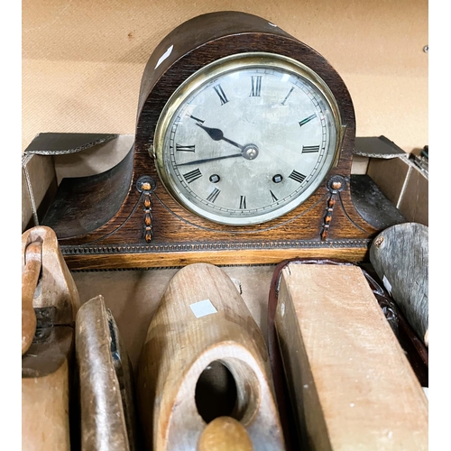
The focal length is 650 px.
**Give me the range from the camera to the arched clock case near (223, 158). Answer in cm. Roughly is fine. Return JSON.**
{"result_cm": 53}

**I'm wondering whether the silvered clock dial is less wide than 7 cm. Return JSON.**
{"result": false}

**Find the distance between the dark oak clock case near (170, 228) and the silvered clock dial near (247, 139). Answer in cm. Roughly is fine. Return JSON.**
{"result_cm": 11}

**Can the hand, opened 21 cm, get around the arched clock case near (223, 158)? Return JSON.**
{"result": false}

